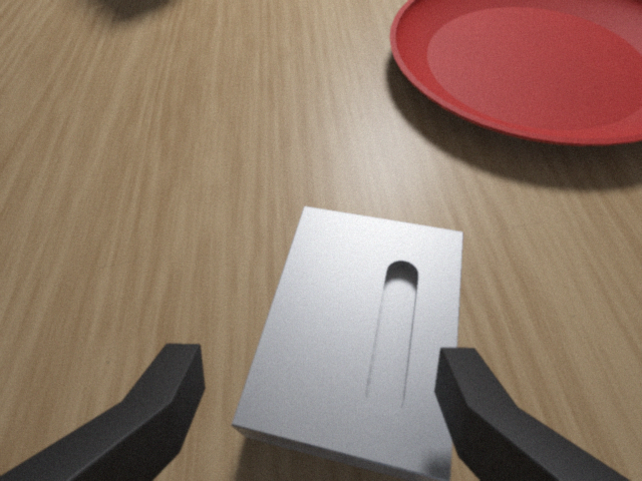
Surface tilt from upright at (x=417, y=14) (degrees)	57
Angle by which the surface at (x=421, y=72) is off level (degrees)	25
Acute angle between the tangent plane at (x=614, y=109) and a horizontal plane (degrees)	0
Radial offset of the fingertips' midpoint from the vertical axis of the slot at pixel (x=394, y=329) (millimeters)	32
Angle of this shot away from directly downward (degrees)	34
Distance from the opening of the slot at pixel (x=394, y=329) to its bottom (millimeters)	6
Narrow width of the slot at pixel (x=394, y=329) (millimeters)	13
